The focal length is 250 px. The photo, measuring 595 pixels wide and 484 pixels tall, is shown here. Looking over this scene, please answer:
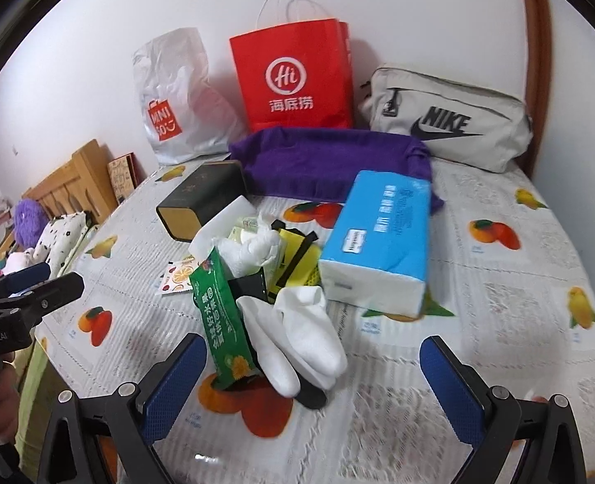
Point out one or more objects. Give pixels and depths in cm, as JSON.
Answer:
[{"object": "white socks", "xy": [303, 338], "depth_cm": 16.3}, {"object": "fruit-print table", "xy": [514, 280], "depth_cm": 20.6}, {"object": "blue tissue pack", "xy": [380, 239], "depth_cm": 20.2}, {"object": "plush purple towel", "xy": [328, 164], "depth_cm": 43.0}]

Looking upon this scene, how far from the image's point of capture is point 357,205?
0.243 meters

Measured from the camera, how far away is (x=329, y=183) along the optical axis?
33.4 cm

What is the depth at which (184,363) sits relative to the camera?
8.4 centimetres

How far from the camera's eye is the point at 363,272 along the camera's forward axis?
19.0cm

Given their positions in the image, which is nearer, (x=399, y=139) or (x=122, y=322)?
(x=122, y=322)

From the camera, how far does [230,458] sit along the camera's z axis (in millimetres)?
136

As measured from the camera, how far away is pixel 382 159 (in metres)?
0.426

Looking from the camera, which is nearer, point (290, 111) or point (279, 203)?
point (279, 203)

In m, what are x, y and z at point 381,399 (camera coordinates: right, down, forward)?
(0.062, 0.118, 0.157)

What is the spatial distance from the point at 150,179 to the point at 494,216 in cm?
71.6

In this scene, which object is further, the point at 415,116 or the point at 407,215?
the point at 415,116

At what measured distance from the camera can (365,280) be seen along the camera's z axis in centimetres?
19.6

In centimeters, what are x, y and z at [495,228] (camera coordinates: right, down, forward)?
(26.7, -2.5, 26.9)

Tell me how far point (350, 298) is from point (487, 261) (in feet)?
0.572

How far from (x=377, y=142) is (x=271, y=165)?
20.8 cm

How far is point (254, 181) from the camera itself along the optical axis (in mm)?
380

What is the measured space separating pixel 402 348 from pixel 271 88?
524 mm
